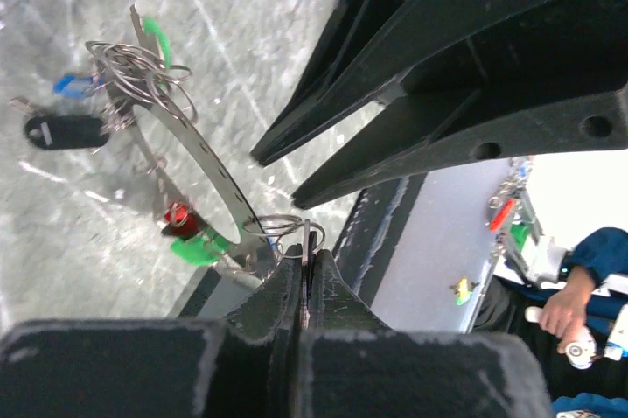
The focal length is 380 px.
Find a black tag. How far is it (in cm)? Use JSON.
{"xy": [68, 131], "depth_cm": 25.5}
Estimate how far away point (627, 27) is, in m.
0.10
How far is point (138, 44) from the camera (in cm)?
27.5
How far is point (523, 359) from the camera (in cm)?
3.3
